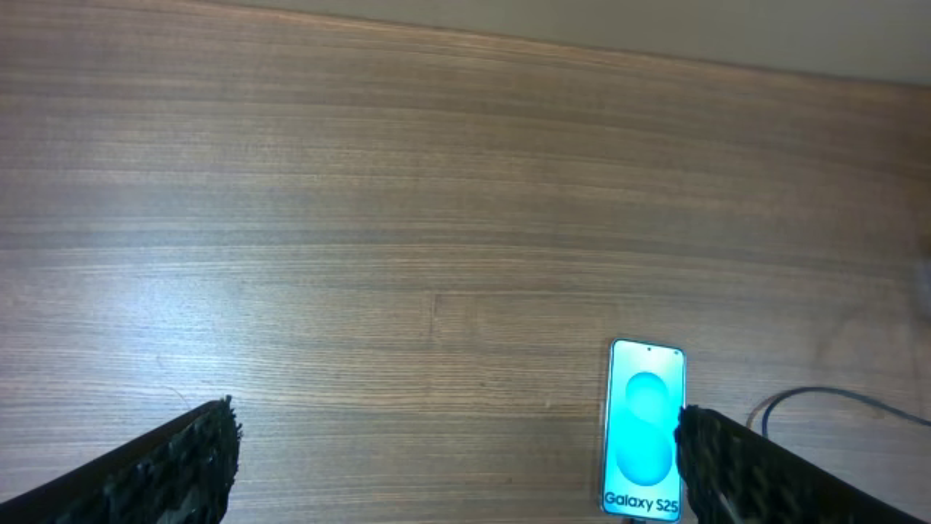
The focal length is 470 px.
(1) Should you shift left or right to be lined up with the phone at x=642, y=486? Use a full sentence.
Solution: To line up with the phone, the gripper must shift right.
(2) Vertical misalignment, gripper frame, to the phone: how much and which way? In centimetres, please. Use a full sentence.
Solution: From the hand camera's perspective, the phone is offset from the gripper centerline by 27.5 centimeters down.
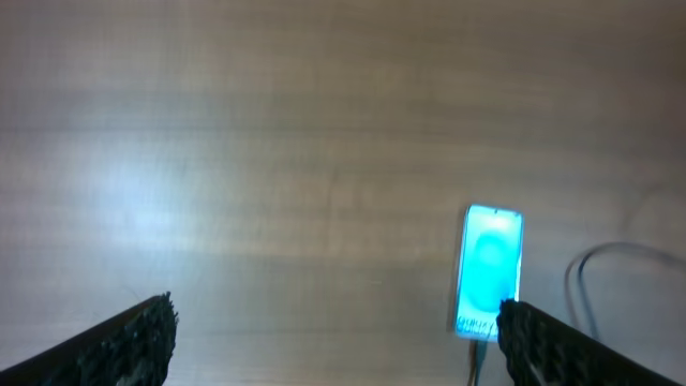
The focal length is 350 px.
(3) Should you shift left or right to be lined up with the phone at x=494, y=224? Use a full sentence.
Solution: To line up with the phone, the gripper must shift right.
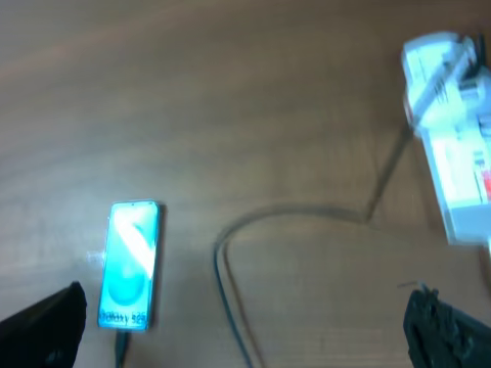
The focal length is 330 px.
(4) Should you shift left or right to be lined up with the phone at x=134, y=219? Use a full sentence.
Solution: To line up with the phone, the gripper must shift left.
